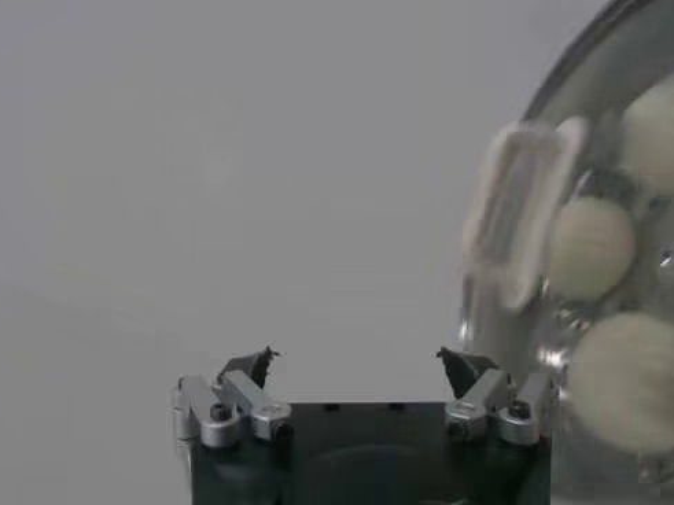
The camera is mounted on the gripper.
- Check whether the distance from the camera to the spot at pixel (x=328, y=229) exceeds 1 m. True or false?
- False
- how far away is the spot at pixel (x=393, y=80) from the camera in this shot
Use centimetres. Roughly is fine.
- Approximately 55 cm.
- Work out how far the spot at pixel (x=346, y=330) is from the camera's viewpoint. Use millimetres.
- Somewhere near 579 mm.
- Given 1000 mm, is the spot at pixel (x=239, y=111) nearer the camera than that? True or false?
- True
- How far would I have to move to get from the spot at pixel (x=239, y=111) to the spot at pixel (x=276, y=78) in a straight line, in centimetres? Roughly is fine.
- Straight line: 6 cm.
